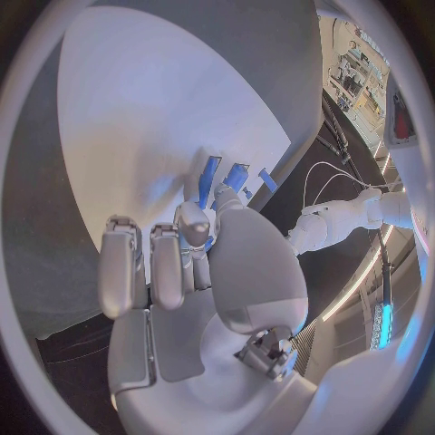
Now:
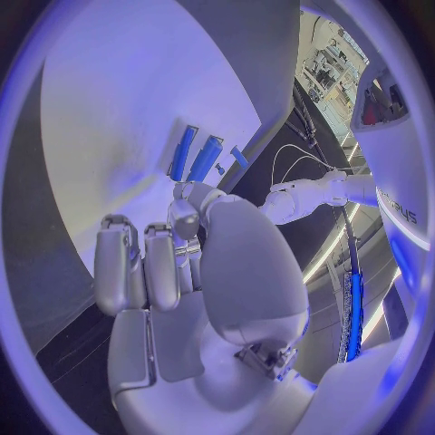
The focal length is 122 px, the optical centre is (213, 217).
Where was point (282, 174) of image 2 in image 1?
[314, 195]
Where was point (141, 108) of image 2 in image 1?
[160, 142]
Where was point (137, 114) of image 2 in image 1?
[156, 148]
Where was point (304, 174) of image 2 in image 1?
[337, 194]
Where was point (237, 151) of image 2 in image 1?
[266, 174]
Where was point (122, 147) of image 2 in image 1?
[145, 178]
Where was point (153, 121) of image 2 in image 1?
[174, 153]
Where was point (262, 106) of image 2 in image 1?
[290, 125]
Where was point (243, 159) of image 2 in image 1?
[271, 181]
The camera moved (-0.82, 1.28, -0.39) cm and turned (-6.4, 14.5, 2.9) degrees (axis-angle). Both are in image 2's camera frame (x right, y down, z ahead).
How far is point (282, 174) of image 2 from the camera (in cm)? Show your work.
Match in image 1: (314, 195)
Lens distortion: too large to triangulate
Depth ~ 67.3 cm
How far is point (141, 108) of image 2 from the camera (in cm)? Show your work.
Match in image 1: (160, 142)
Lens distortion: too large to triangulate
Depth ~ 6.7 cm
